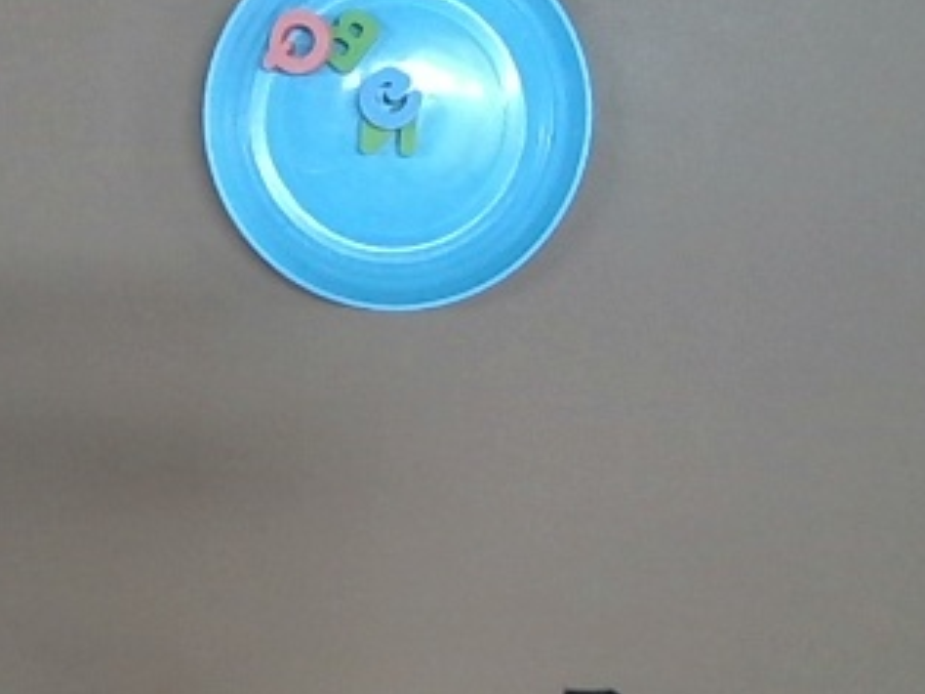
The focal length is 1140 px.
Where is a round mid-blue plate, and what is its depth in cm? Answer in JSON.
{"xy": [396, 156], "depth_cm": 59.6}
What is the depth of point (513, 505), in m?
0.624
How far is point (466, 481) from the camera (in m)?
0.623
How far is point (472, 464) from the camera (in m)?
0.622
